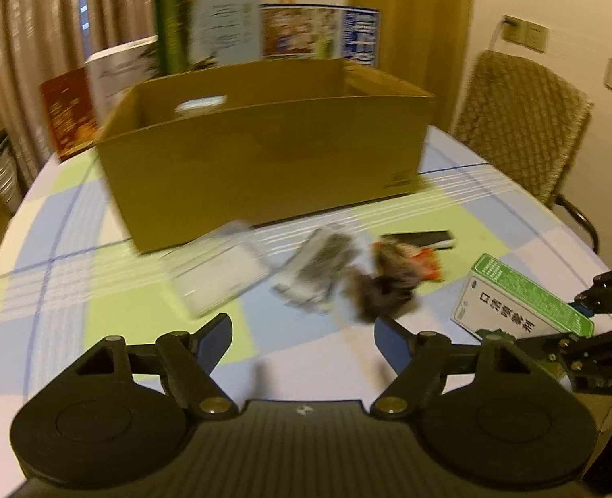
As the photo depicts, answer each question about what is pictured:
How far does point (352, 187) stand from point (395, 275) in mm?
138

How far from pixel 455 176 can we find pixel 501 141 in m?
0.565

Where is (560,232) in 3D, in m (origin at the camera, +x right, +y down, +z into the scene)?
(0.368, -0.022, 0.316)

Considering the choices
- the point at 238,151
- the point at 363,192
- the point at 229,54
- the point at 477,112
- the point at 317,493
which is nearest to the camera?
the point at 317,493

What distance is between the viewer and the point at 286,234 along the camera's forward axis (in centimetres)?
30.8

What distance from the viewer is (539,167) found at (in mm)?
641

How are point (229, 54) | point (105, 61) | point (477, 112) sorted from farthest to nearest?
point (477, 112), point (229, 54), point (105, 61)

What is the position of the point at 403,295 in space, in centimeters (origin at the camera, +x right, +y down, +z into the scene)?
(7.8, 3.7, 22.9)

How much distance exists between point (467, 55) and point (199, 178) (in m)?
1.068

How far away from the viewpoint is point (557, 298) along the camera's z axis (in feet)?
0.532

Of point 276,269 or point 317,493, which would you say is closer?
point 317,493

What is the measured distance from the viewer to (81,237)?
295 millimetres

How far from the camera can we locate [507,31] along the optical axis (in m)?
0.596

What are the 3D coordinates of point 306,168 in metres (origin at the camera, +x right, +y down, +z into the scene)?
(0.000, -0.077, 0.281)

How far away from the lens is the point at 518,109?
0.654 meters

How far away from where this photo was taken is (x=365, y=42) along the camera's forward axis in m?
0.568

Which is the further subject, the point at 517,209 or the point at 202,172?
the point at 517,209

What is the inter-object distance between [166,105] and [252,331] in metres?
0.342

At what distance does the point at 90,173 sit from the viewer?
0.403 m

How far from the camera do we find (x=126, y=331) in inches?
8.47

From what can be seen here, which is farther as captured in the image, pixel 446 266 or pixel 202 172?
pixel 446 266

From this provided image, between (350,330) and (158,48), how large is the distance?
1.791ft

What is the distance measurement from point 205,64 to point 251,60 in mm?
91
